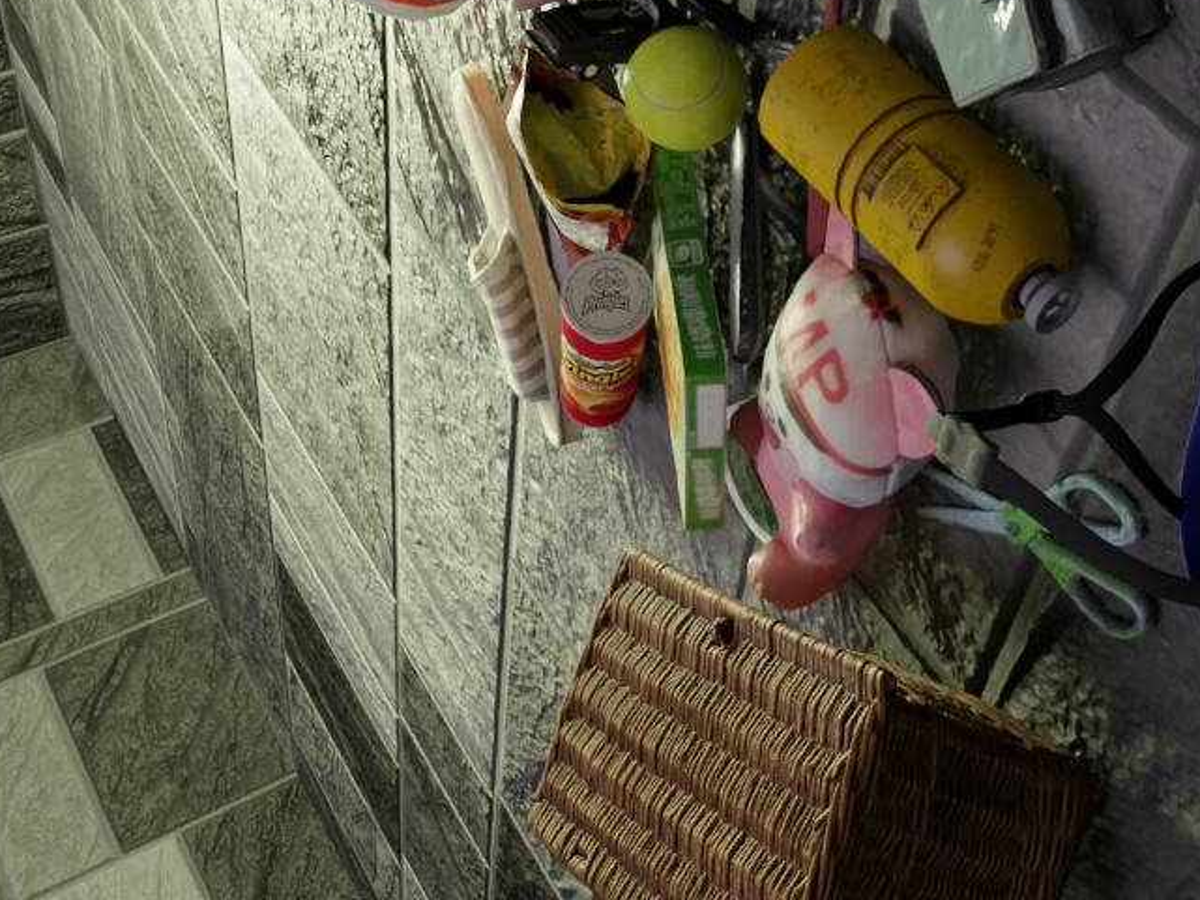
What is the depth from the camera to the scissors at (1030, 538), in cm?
81.7
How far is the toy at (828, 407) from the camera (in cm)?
84.0
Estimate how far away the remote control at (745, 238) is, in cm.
87.9
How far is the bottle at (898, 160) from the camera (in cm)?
73.6
